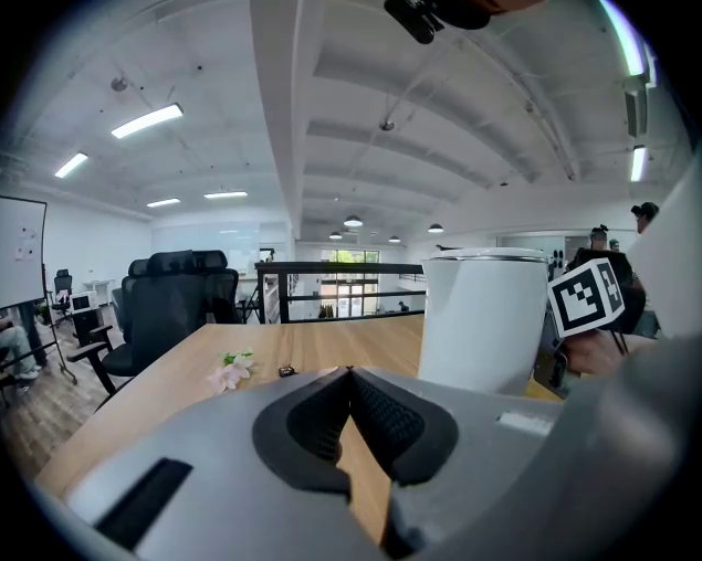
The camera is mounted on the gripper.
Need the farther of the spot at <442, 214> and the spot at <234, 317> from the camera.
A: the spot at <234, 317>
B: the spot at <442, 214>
B

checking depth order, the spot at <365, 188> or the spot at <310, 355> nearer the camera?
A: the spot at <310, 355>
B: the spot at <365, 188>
A

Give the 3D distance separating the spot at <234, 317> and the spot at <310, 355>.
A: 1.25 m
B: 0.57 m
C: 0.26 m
A

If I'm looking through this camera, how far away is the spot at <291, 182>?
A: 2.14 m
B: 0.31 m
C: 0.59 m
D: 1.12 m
A

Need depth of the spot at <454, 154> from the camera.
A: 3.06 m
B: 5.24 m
A

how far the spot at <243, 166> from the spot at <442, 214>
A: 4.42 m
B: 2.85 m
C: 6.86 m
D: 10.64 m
C

